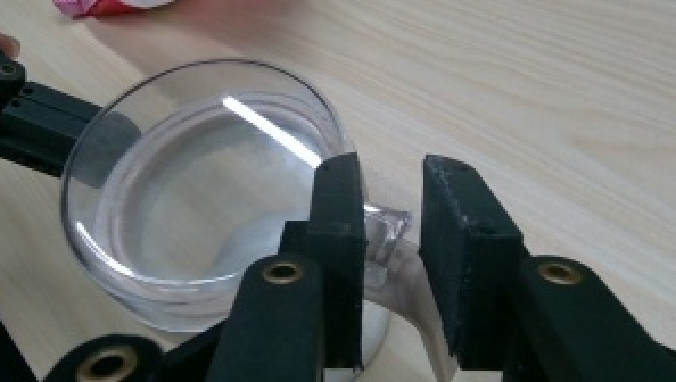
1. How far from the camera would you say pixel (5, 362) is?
Depth: 318 millimeters.
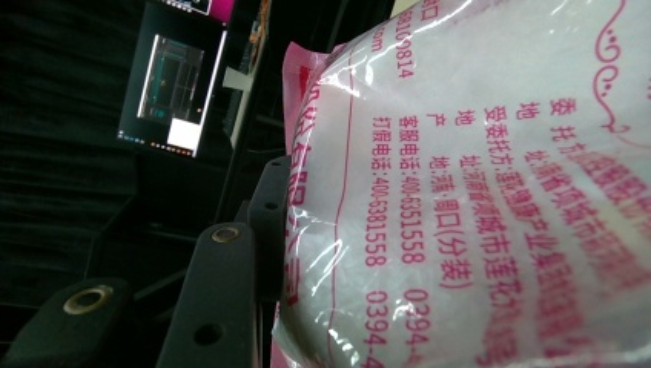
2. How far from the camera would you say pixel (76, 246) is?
Depth: 1881 millimeters.
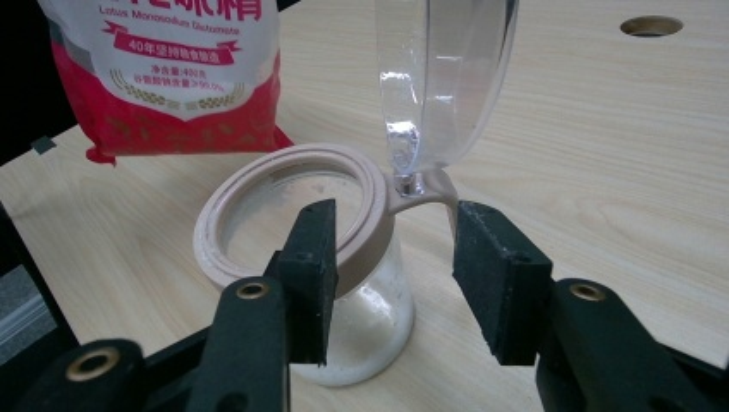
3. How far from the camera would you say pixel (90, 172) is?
Depth: 396 millimeters.
